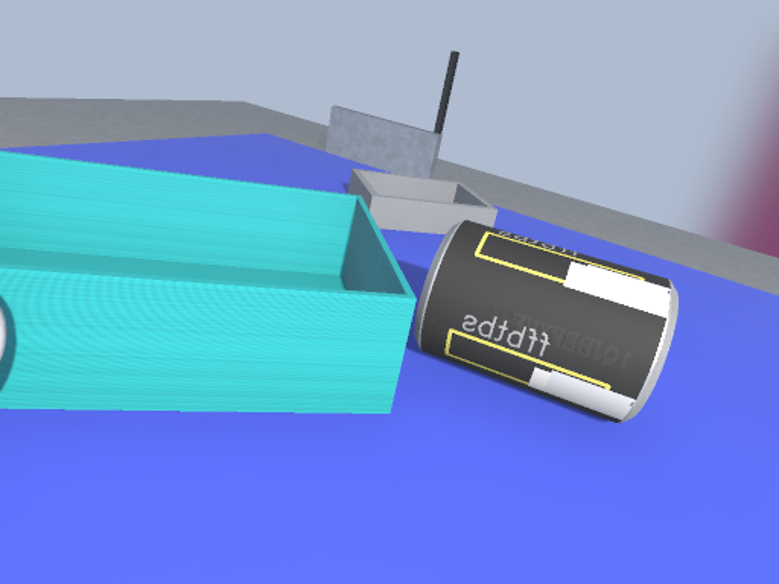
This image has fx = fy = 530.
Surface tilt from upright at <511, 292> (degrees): 34
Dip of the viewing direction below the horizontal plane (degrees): 25
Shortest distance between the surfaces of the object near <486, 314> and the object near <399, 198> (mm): 162
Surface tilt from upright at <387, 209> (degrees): 0
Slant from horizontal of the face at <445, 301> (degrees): 78
